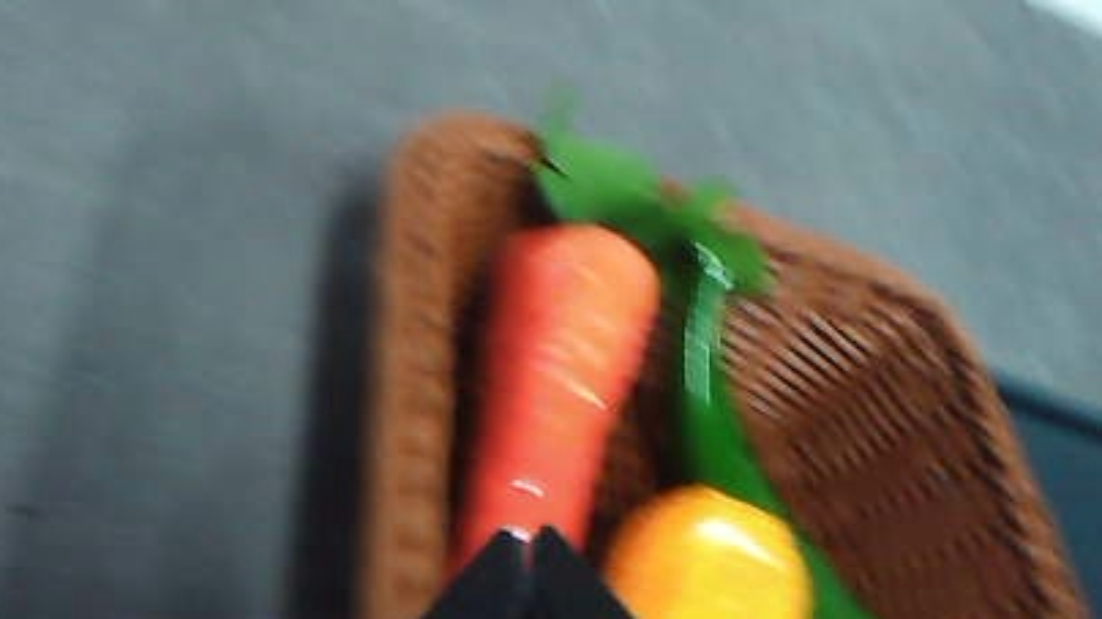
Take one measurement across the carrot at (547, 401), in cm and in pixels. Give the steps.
True size: about 3.4 cm
Opposite edges: (481, 392), (619, 411)
Size in the image = sqrt((619 - 481)^2 + (411 - 392)^2) = 139 px
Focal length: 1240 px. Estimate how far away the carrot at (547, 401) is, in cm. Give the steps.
Distance from the camera = focal length * true size / size in the image = 1240 * 3.4 / 139 = 30.3 cm
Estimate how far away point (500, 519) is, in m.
0.280
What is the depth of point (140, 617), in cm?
26.8
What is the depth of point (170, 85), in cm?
38.1
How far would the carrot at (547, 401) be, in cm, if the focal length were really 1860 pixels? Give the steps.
Distance from the camera = focal length * true size / size in the image = 1860 * 3.4 / 139 = 45.5 cm
